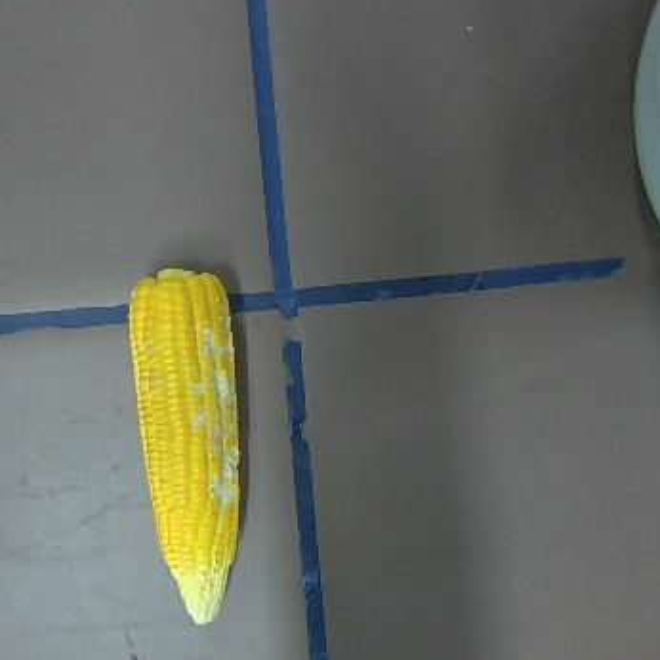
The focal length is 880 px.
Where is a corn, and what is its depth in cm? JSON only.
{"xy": [180, 308], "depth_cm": 43.7}
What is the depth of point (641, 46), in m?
0.446
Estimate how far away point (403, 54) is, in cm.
46.7
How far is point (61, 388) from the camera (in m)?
0.483
